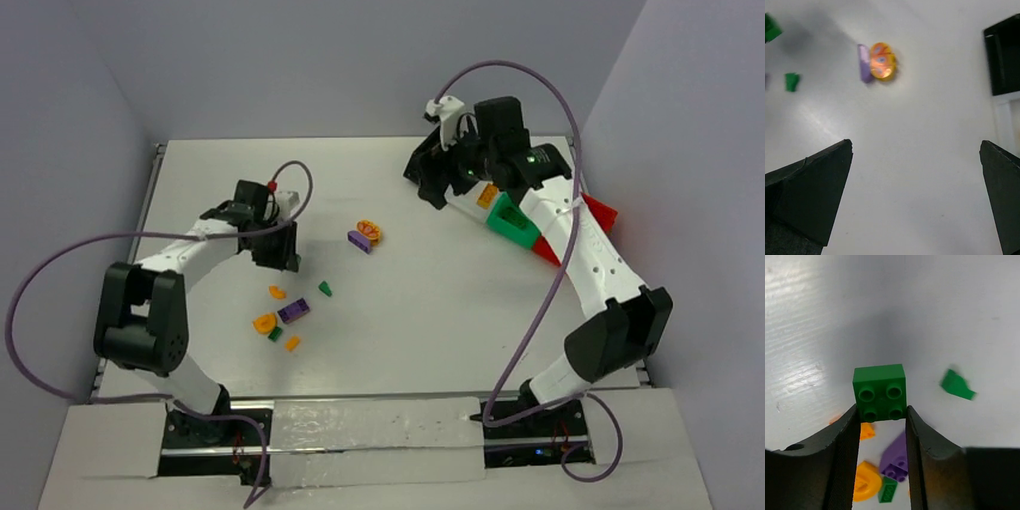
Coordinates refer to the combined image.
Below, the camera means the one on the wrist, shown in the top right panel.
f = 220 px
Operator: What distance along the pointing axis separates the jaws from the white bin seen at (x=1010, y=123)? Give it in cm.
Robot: 15.1 cm
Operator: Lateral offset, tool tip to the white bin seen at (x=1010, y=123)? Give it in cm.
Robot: Right by 15.0 cm
